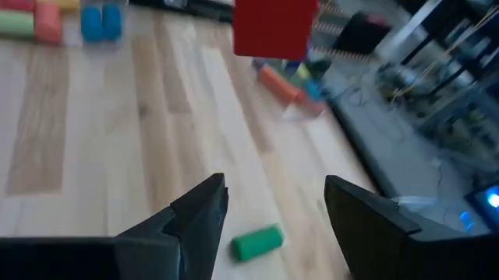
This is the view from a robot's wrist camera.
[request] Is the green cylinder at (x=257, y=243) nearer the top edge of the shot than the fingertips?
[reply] No.
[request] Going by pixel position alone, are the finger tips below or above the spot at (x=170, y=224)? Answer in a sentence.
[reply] In the camera image, the finger tips are above the spot at (x=170, y=224).
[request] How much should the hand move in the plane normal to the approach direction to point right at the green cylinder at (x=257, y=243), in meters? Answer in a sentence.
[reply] In the tool frame, pointing the fingers straight at the green cylinder at (x=257, y=243) calls for a shift of 0.008 meters left and 0.165 meters down.
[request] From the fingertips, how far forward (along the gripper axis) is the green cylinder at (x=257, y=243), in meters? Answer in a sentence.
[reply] Projected onto the approach axis, the distance from the fingertips to the green cylinder at (x=257, y=243) comes to 0.146 meters.
